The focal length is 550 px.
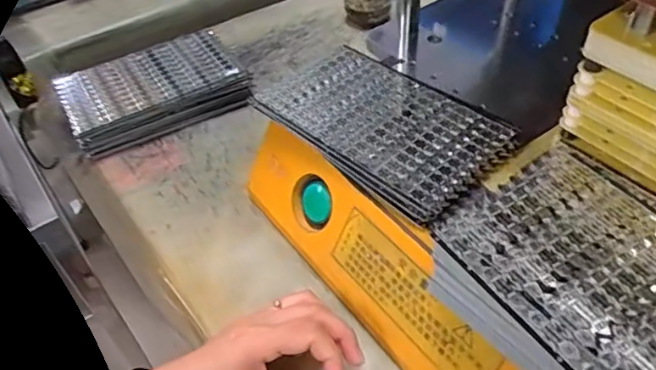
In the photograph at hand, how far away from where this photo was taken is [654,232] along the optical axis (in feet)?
0.999

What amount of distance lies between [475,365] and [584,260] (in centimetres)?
11.0

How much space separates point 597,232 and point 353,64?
28.6 cm

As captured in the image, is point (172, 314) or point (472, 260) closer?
point (472, 260)

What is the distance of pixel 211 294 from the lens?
476 mm

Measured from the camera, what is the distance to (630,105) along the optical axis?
0.334m

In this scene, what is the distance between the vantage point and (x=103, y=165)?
1.918ft

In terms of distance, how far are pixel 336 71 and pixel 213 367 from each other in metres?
0.283

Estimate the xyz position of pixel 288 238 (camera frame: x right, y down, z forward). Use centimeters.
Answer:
(-3.5, 4.8, 49.4)

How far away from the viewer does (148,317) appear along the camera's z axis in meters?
0.839

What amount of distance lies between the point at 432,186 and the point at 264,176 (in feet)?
0.577

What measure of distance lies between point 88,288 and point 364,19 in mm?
551

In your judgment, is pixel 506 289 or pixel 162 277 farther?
pixel 162 277

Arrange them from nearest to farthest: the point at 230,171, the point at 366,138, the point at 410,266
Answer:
the point at 410,266, the point at 366,138, the point at 230,171

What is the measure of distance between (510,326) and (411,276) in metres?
0.090

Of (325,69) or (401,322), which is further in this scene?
(325,69)

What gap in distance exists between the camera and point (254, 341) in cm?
36.8

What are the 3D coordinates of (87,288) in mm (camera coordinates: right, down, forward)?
(-347, 149, 797)

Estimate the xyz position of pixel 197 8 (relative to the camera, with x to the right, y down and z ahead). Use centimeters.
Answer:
(-19.6, -26.3, 82.5)

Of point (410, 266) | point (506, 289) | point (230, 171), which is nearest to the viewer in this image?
point (506, 289)

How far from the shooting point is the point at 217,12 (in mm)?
824

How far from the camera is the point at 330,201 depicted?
0.462m

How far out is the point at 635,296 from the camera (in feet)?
0.915
